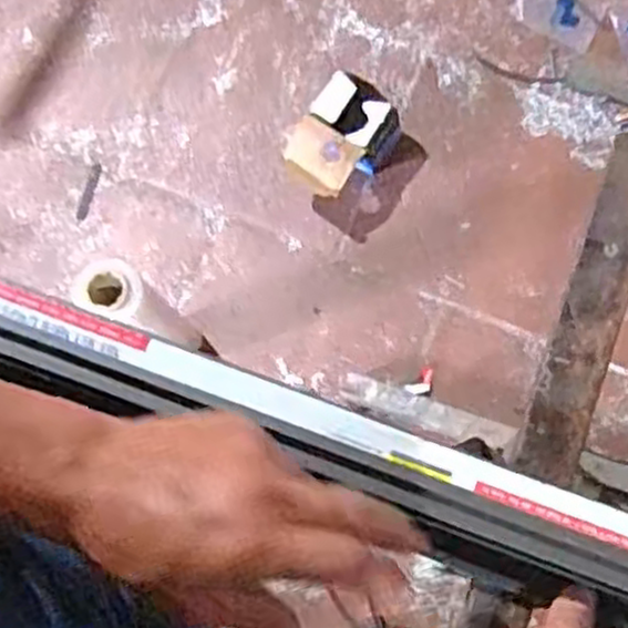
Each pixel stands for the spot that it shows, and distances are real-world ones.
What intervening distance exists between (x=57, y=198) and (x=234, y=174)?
298 millimetres

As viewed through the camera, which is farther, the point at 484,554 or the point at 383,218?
the point at 383,218

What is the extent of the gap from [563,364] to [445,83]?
1.122m

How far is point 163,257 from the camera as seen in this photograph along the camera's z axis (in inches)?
59.88

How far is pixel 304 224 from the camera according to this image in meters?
1.460

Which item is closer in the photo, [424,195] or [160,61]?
[424,195]

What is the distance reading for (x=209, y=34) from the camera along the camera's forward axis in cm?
162.8

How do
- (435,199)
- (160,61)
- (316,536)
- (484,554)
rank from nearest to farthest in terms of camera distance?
(316,536) → (484,554) → (435,199) → (160,61)

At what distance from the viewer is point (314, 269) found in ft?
4.733

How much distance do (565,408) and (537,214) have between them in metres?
0.986

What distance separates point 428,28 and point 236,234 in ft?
1.623

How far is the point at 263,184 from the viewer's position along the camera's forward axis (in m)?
1.491

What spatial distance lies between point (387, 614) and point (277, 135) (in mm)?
810

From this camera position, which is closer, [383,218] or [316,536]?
[316,536]

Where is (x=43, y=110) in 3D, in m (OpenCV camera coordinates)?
(-0.435, -0.323, 1.612)

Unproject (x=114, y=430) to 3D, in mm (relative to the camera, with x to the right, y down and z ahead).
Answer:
(-86, 54, 391)

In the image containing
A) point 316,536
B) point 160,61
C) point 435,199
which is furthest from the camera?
point 160,61

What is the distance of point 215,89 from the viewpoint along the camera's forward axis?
158.3cm

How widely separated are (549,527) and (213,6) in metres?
1.420

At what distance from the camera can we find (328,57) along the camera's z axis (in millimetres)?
1580

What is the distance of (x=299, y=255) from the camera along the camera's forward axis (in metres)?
1.455

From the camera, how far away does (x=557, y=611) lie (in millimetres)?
407

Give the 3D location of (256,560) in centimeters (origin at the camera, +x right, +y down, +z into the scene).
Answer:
(-2.5, 10.6, 35.7)
